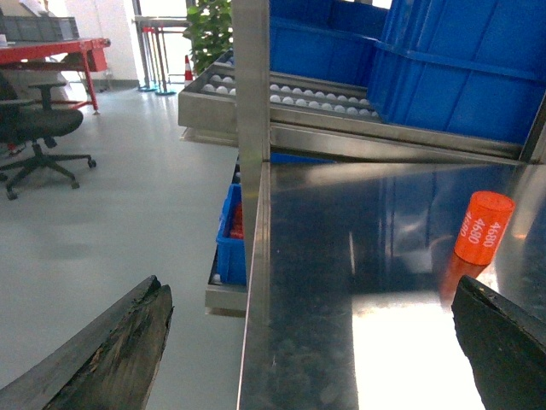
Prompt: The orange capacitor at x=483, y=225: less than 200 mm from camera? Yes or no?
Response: No

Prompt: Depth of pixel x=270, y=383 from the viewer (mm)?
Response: 286 mm

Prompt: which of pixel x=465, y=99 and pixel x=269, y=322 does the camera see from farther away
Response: Pixel x=465, y=99

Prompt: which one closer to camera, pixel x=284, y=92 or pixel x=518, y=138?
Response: Pixel x=518, y=138

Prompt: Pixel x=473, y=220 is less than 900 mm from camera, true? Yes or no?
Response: Yes

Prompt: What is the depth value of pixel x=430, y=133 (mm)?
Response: 767 mm

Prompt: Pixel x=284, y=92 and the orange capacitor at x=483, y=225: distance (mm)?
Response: 782 mm

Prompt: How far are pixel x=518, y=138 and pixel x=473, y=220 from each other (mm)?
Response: 540 mm

